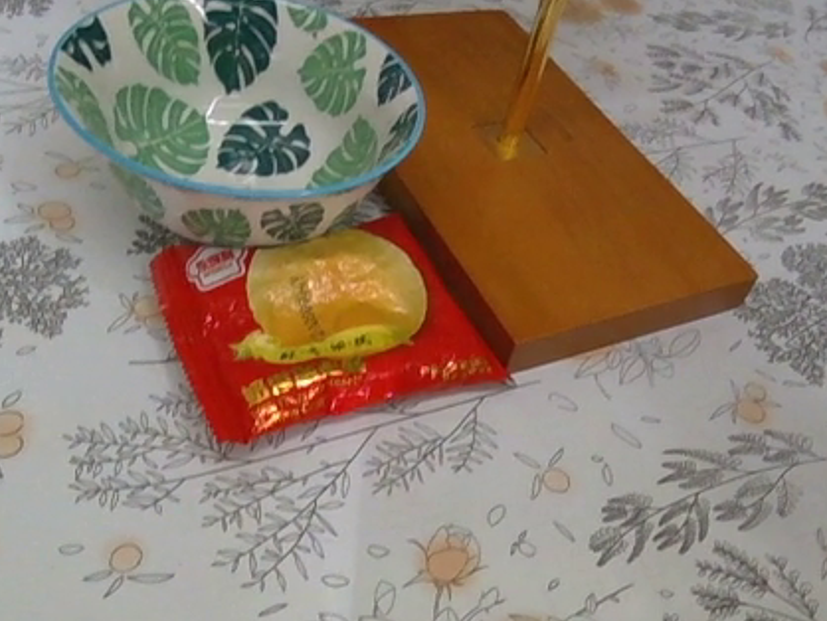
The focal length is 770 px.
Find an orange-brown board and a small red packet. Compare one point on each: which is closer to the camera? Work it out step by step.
Orange-brown board: pixel (566, 246), depth ≈ 29.8 cm
Small red packet: pixel (341, 321), depth ≈ 25.7 cm
Comparison: 25.7 < 29.8
Closer: small red packet
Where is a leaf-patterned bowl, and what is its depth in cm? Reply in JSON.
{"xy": [250, 113], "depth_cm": 31.1}
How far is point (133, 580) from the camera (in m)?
0.207
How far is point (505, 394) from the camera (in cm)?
27.1
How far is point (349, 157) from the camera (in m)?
0.301
